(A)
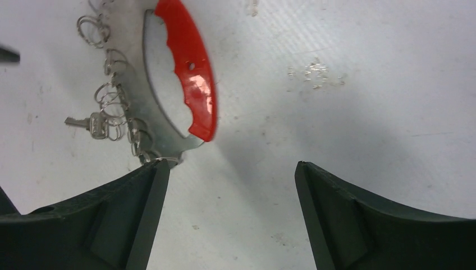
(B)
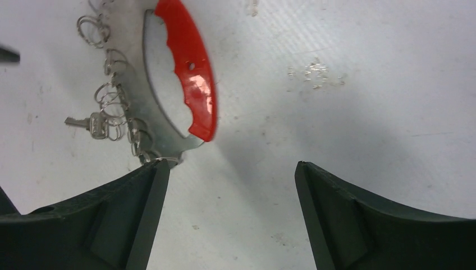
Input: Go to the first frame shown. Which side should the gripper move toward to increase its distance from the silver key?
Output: Right
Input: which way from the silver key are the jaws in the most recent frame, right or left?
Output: Right
